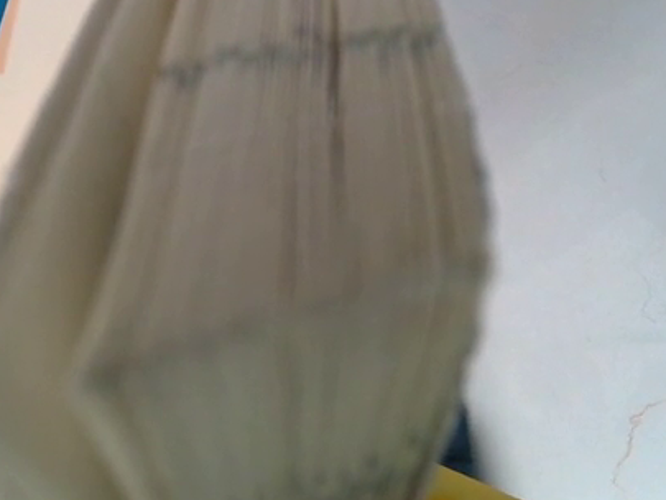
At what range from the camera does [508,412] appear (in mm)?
320

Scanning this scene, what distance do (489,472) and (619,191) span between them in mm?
148

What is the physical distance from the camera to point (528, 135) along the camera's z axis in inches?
12.17

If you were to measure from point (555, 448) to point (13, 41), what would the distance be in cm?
56.0

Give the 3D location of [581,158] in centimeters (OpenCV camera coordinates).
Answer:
(10.7, -4.0, 29.1)

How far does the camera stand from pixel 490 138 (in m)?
0.32

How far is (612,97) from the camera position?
0.28 m

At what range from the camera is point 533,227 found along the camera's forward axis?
1.011ft

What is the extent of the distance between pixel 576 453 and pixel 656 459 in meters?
0.03

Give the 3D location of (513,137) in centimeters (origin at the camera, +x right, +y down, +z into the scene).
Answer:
(8.5, -5.4, 31.5)

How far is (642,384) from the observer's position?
10.82 inches

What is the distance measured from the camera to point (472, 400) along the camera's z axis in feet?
1.10

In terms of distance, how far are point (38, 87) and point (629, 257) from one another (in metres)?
0.58

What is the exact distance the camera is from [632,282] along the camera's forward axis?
277mm

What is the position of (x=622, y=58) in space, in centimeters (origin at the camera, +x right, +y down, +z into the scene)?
(11.9, -8.0, 27.7)

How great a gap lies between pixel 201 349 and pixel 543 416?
280 mm

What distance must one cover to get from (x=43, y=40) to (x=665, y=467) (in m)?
0.59

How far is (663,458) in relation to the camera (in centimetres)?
26.9
